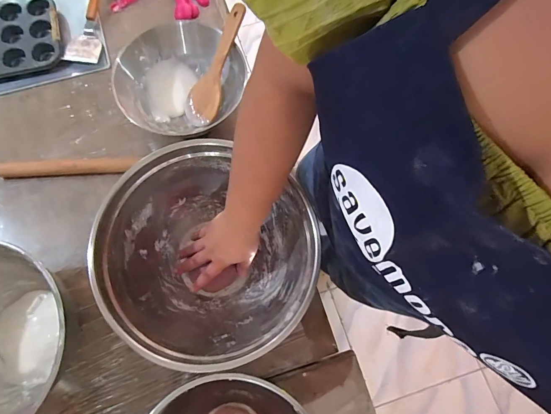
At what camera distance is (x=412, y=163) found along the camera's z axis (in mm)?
180

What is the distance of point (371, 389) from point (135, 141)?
41.54 inches

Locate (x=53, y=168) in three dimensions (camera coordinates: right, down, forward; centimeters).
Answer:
(-42.4, -7.4, 60.7)

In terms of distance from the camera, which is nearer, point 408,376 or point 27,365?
point 27,365

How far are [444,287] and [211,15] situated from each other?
0.760 m

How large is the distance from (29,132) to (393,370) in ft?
4.063

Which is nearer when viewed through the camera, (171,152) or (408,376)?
(171,152)

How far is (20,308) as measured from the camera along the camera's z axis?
548 millimetres

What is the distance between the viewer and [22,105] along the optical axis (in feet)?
2.118

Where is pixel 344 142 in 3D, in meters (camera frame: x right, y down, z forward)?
(0.043, -0.041, 0.217)

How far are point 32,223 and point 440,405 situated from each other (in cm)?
128.6

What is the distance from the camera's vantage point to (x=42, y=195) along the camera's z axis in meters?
0.614

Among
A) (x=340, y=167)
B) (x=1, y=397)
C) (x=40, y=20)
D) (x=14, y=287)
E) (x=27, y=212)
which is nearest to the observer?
(x=340, y=167)

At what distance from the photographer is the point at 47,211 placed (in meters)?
0.608

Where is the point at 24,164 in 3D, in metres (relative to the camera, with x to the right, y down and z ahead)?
(-0.472, -0.080, 0.592)

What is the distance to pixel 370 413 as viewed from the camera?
1.869ft

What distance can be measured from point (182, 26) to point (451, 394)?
1319mm

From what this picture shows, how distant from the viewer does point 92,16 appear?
0.704 metres

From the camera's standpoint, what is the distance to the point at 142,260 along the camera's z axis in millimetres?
554

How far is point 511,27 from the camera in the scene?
14.5cm

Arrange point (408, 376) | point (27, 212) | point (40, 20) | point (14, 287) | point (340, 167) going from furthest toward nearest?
1. point (408, 376)
2. point (40, 20)
3. point (27, 212)
4. point (14, 287)
5. point (340, 167)

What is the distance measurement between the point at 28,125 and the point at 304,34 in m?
0.668

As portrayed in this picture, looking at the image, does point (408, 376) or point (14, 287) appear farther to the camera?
point (408, 376)
